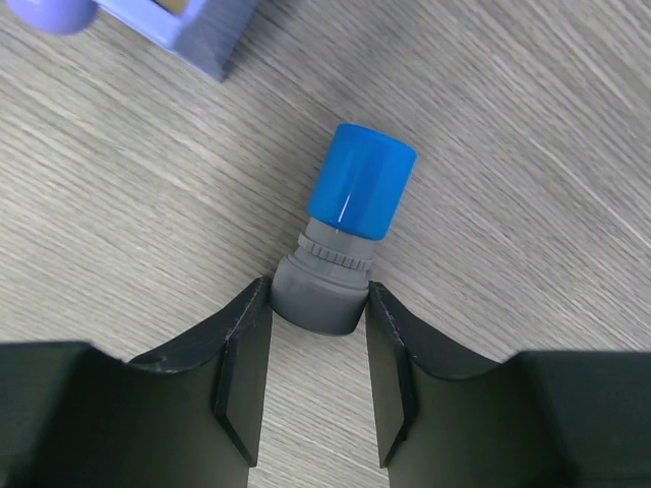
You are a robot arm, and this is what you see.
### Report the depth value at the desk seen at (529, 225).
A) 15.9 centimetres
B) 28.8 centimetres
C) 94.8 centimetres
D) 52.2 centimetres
A

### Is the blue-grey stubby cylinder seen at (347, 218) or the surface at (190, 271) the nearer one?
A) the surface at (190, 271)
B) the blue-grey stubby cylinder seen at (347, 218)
B

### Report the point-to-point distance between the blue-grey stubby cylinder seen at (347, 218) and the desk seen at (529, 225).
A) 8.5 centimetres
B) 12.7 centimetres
A

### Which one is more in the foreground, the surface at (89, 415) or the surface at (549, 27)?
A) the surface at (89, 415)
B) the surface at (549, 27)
A

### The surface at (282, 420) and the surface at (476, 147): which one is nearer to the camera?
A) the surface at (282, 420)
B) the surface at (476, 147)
B

